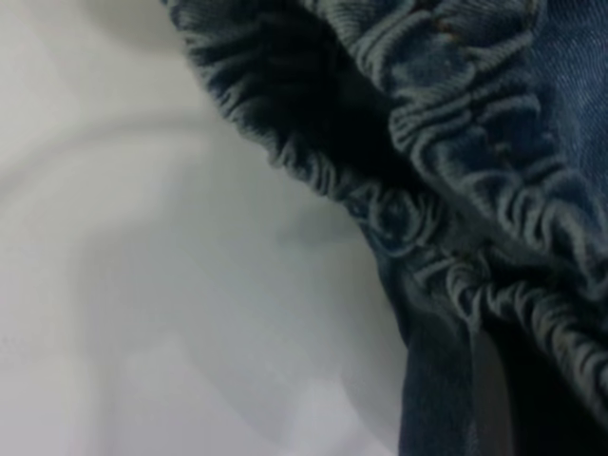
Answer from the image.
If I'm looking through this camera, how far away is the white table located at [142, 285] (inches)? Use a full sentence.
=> The white table located at [142, 285] has a depth from the camera of 6.2 in.
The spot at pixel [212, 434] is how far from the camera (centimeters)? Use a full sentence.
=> In camera coordinates, the spot at pixel [212, 434] has a depth of 17.1 cm.
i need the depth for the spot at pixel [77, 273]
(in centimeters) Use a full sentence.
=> The range from the camera to the spot at pixel [77, 273] is 15.3 cm.
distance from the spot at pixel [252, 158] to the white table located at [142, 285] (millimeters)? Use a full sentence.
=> The vector from the spot at pixel [252, 158] to the white table located at [142, 285] has a length of 45 mm.
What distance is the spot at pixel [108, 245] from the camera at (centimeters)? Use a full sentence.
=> The estimated depth of the spot at pixel [108, 245] from the camera is 15.5 cm.
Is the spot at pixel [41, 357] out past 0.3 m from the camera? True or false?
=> False.
